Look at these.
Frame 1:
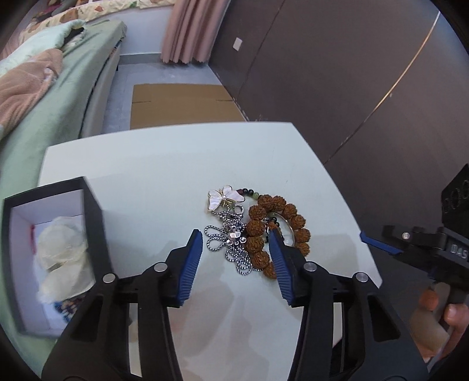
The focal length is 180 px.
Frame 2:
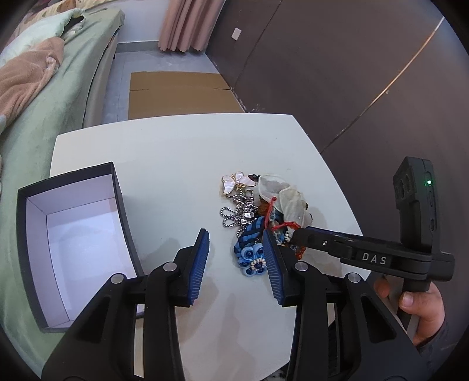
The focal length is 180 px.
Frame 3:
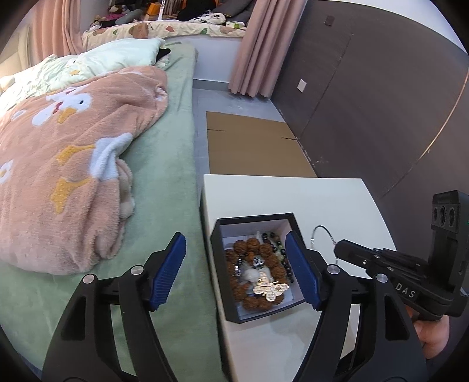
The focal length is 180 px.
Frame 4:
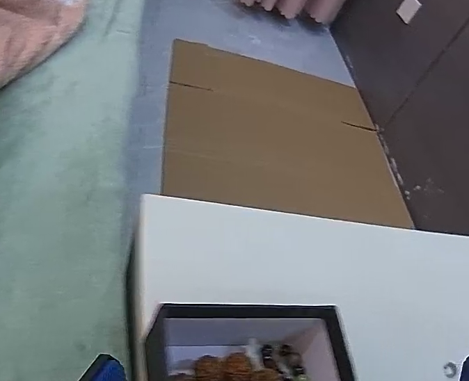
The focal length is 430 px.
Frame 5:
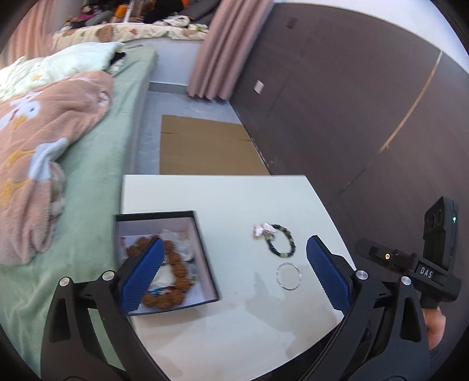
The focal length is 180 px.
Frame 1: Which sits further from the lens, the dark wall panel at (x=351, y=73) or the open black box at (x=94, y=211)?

the dark wall panel

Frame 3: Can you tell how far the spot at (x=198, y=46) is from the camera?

118.6 centimetres

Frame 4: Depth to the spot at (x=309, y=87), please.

141.0 centimetres

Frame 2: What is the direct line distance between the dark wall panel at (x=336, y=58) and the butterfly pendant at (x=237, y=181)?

70.7 centimetres

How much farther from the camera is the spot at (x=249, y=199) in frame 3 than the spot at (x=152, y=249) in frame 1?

15.4 centimetres

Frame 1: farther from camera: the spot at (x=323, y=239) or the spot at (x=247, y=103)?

the spot at (x=247, y=103)

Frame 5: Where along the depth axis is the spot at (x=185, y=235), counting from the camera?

24.9 centimetres

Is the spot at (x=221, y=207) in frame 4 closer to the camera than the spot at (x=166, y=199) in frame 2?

nope

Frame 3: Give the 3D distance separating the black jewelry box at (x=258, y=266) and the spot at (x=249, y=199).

12.1 centimetres

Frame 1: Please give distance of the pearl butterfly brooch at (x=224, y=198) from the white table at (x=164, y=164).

8.3 centimetres

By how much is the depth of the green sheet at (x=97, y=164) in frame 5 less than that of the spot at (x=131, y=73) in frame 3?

7.2 centimetres

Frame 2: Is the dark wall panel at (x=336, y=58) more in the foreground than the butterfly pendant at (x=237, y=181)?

nope

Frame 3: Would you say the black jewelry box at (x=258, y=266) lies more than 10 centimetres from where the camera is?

yep

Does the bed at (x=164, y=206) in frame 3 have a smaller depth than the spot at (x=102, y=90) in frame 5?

yep

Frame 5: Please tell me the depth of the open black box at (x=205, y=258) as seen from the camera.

19.4 centimetres

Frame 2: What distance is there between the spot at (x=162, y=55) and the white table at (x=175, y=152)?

150.4 centimetres

